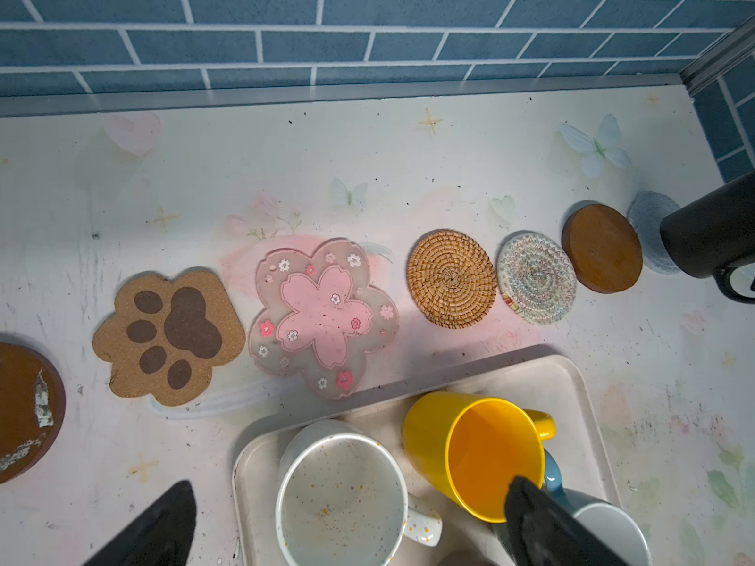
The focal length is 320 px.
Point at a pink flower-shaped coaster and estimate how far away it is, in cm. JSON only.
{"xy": [328, 319], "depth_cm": 32.7}
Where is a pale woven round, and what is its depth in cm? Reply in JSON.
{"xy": [450, 266], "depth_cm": 36.2}
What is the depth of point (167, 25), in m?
0.293
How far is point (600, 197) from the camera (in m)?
0.428
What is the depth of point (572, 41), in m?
0.424
